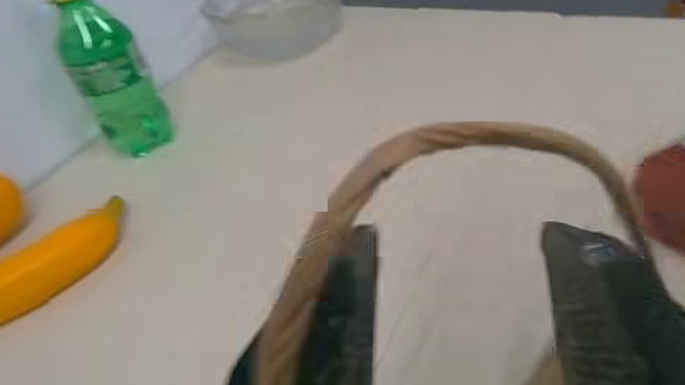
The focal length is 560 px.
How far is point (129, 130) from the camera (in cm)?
49.9
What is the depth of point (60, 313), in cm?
37.2
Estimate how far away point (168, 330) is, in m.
0.35
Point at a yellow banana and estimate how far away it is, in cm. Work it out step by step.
Location: (17, 284)
Edge pixels: (31, 244), (57, 292)
Apparent span = √((57 − 31)² + (292 − 244)²) = 55 px
Actual span ≈ 3.8 cm
Depth = focal length × actual span ÷ apparent span = 560 × 3.8 ÷ 55 = 38.7 cm
